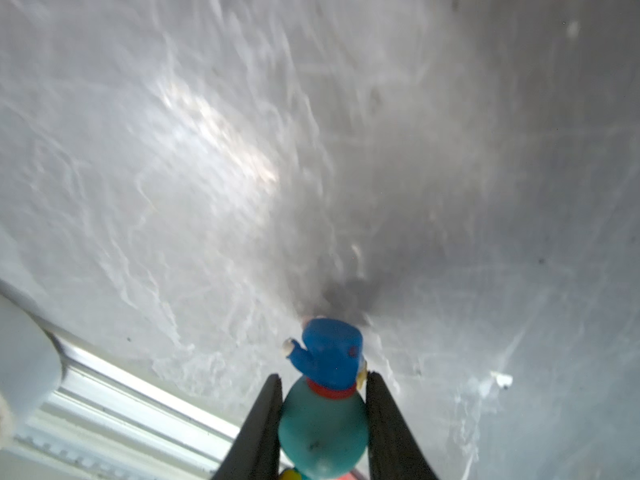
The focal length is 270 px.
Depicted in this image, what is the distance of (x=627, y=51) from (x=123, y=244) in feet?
0.530

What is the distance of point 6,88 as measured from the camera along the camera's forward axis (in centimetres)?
7.9

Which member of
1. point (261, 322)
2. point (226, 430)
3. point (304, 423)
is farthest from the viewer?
point (226, 430)

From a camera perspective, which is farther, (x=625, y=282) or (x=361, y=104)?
(x=625, y=282)

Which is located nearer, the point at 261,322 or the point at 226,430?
the point at 261,322

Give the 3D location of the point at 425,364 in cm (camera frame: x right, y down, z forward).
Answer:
(4.9, 5.3, 12.5)

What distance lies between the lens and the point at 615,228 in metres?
0.087

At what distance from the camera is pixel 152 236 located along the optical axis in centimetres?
10.1

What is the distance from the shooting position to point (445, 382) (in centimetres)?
13.0

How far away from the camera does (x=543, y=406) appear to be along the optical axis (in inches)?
5.29

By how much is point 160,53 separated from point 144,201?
44 millimetres

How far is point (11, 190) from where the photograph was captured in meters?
0.096

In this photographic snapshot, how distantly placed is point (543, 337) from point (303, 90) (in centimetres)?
13.0

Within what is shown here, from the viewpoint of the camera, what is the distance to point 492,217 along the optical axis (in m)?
0.088

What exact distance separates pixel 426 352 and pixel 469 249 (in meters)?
0.051

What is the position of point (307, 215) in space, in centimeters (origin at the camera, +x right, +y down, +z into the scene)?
(-0.4, -0.8, 9.3)

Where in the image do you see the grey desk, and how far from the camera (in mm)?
(156, 166), 88 mm

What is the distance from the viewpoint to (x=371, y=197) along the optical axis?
88 millimetres

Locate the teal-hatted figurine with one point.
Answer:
[329,358]
